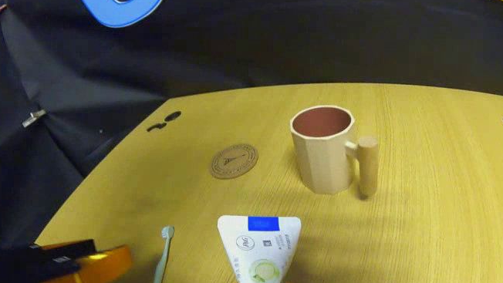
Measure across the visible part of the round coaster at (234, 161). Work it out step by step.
Physical span ≈ 9.2 cm
Edge pixels: (210, 170), (257, 152)
Span in pixels = √((257 - 210)² + (170 - 152)²) = 50 px
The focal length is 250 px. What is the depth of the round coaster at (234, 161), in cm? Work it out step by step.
Depth = focal length × physical span / span in pixels = 250 × 9.2 / 50 = 46.0 cm
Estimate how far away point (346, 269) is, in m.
0.234
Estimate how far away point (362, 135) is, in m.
0.391
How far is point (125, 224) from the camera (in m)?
0.397
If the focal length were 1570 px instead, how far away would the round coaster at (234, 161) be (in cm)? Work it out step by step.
Depth = focal length × physical span / span in pixels = 1570 × 9.2 / 50 = 288.9 cm
